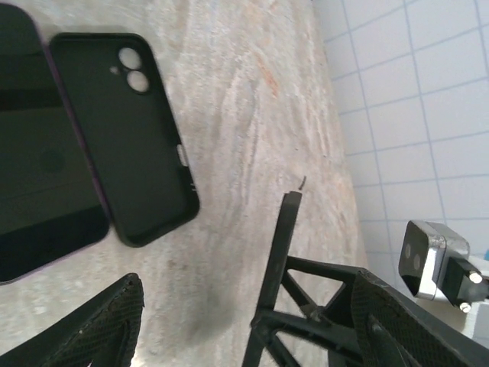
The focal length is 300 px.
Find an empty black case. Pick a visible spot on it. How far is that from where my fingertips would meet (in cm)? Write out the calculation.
Where the fingertips would meet: pixel (247, 288), depth ≈ 9.6 cm
Empty black case: pixel (126, 138), depth ≈ 21.9 cm
Forward = object depth − fingertip depth = 21.9 − 9.6 = 12.3 cm
Right of the fingertips ≈ -8.7 cm
Down from the fingertips ≈ -6.7 cm
Straight-line distance = √(forward² + right² + down²) = √(12.3² + (-8.7)² + (-6.7)²) = 16.5 cm
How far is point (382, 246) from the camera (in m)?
0.580
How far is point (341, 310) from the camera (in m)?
0.231
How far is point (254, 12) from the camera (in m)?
0.357
